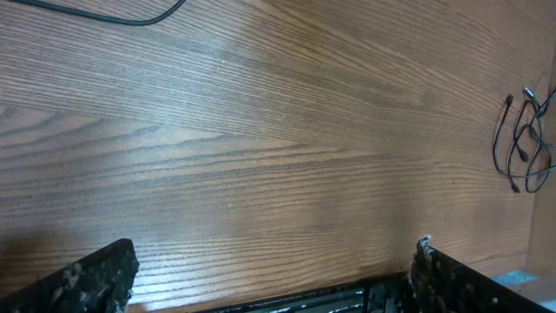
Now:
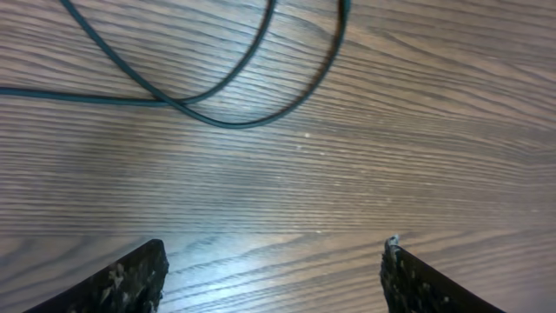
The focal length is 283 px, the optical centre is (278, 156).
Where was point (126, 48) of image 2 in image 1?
out of view
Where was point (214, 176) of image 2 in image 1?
[157, 81]
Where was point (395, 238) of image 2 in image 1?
[291, 146]
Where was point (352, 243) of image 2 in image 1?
[259, 145]
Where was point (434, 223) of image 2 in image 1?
[318, 139]
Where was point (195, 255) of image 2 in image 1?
[142, 139]
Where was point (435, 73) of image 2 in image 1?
[307, 34]
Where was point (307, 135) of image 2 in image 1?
[223, 61]
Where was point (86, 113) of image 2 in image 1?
[64, 21]
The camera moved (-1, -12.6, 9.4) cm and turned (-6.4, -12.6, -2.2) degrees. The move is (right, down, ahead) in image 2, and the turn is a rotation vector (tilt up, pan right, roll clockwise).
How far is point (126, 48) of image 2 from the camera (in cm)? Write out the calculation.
In image 1: out of view, so can't triangulate
Depth by eye ≈ 16.7 cm
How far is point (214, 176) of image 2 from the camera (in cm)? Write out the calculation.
In image 1: (157, 81)
Lens distortion: small
Without the rotation = (157, 81) rotated by (6.4, 12.6, 2.2) degrees = (226, 49)
Shift in y = 49 - 176 = -127 px
Pixels from centre = 49 - 156 = -107 px
Depth = (focal length × move down - pixels from centre × move ahead) / shift = (283 × (-12.6) - (-107) × 9.4) / (-127) = (-3565.8 - (-1005.8)) / (-127) = -2560 / (-127) = 20.2 cm
